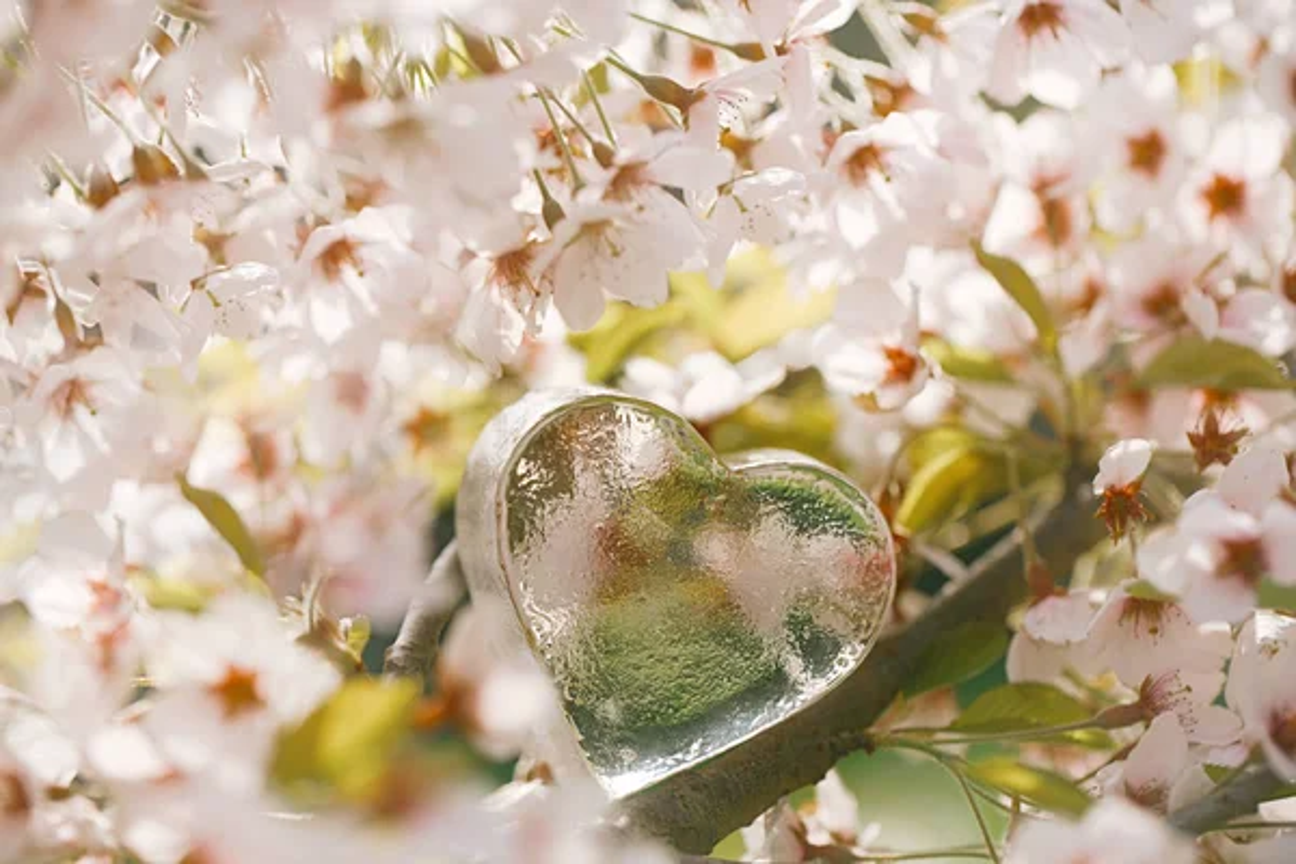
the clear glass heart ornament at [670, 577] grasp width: 7.4 centimetres.
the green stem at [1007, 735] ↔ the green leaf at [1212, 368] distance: 9.7 centimetres.
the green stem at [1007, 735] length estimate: 3.8 centimetres.
